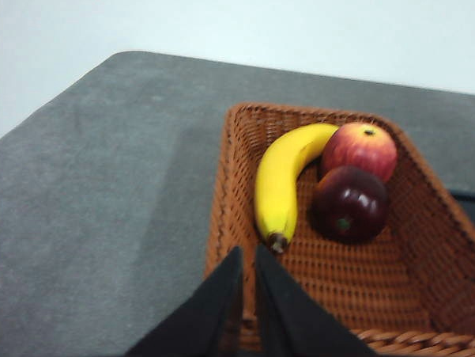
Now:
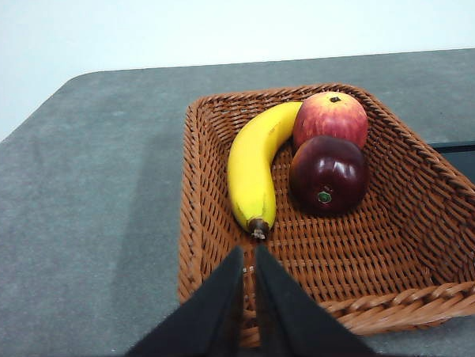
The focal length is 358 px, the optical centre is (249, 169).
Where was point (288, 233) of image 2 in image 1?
[302, 249]
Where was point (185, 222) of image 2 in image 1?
[215, 223]
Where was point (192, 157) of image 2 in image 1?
[227, 161]
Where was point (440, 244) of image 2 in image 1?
[444, 292]
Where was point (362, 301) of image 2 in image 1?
[368, 333]
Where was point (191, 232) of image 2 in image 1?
[220, 235]
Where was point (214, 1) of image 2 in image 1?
[267, 6]
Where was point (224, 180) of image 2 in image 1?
[250, 187]
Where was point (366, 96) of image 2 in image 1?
[398, 133]
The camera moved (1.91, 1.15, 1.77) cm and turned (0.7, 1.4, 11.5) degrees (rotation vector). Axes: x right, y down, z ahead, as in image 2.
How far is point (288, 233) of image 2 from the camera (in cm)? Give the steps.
Same point in image 1: (302, 249)
Lens distortion: small
Without the rotation = (302, 249) rotated by (-0.7, -1.4, -11.5) degrees = (309, 242)
Parallax in x = 309 - 288 = 21 px
Pixels from centre = 309 - 249 = 60 px
Depth = (focal length · move right - pixels from centre · move ahead) / parallax = (358 · 1.91 - 60 · 1.77) / 21 = (683.78 - 106.2) / 21 = 577.58 / 21 = 27.5 cm
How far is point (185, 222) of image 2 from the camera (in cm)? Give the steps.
Same point in image 1: (215, 223)
Lens distortion: small
Without the rotation = (215, 223) rotated by (-0.7, -1.4, -11.5) degrees = (218, 234)
Parallax in x = 218 - 185 = 33 px
Pixels from centre = 218 - 249 = -31 px
Depth = (focal length · move right - pixels from centre · move ahead) / parallax = (358 · 1.91 - (-31) · 1.77) / 33 = (683.78 - (-54.87)) / 33 = 738.65 / 33 = 22.4 cm
